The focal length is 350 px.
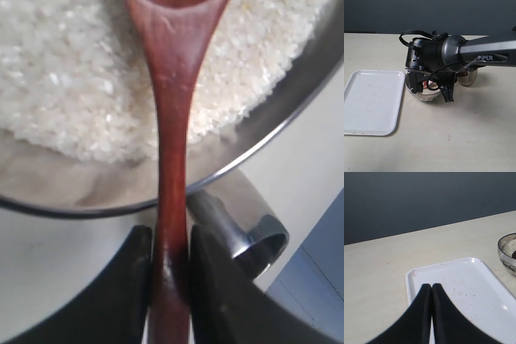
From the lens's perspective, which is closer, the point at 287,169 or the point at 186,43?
the point at 186,43

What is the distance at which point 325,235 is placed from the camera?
2.927ft

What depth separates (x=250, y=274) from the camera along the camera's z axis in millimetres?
217

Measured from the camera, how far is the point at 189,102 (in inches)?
3.78

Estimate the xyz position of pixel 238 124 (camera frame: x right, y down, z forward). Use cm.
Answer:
(2.5, -1.8, 13.3)

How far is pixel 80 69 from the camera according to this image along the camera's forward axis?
0.321ft

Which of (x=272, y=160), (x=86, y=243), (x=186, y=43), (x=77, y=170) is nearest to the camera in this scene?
(x=186, y=43)

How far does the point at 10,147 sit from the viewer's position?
9.6 centimetres

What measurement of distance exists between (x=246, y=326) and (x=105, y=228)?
7.13 inches

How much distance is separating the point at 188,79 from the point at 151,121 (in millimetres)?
30

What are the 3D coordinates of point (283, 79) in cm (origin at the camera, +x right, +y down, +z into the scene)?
(4.1, -3.4, 12.9)

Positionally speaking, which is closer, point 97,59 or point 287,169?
point 97,59

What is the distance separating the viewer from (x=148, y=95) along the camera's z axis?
114 mm

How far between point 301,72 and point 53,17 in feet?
0.28

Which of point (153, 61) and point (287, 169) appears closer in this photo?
point (153, 61)

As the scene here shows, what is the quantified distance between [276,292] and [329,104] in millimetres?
831

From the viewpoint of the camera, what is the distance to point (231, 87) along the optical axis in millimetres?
124

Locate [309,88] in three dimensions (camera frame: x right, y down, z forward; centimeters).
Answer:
(4.9, -3.0, 12.4)

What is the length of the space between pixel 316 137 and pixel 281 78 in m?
0.21

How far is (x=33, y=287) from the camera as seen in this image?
0.792ft

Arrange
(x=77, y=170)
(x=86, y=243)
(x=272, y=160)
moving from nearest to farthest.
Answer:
(x=77, y=170), (x=86, y=243), (x=272, y=160)

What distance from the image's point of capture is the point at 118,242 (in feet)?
0.85
